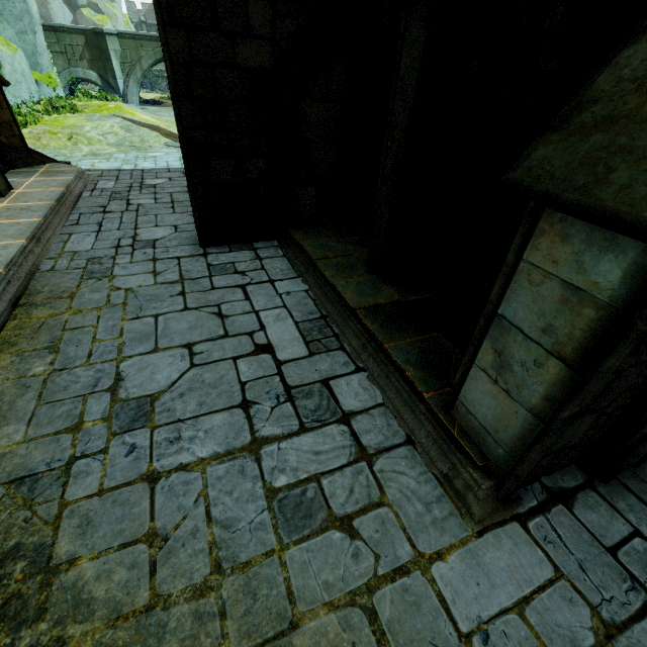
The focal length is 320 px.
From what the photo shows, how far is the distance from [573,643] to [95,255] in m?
7.78

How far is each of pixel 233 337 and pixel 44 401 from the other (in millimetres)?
2049

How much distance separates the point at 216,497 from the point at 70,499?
1169mm

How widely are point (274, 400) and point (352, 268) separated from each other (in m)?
2.83

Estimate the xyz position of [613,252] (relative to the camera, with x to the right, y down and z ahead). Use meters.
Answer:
(1.52, -0.38, 1.70)

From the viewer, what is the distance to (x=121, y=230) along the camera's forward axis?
22.8ft

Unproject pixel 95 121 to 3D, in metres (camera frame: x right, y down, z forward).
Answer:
(-10.67, -9.44, 15.15)

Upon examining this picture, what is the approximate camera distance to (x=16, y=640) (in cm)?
198

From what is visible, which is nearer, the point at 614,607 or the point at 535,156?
the point at 535,156

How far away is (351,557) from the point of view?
7.91 ft

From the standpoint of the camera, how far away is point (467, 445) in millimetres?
2904

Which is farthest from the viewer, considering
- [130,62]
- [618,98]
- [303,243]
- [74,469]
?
[130,62]

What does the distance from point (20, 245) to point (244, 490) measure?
5.95m

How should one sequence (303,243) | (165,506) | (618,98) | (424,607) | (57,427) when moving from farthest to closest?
(303,243), (57,427), (165,506), (424,607), (618,98)

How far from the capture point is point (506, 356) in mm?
2443

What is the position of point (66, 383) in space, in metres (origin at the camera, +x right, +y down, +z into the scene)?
(-2.84, 0.66, 3.57)

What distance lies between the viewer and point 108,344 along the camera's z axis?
13.5 feet

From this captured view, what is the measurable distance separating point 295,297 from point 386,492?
3.21m

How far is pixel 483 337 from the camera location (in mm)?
2602

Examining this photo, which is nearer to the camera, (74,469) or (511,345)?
(511,345)

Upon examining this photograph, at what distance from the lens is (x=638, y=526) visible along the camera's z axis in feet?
8.86

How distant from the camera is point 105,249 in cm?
622

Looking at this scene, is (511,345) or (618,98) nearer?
(618,98)
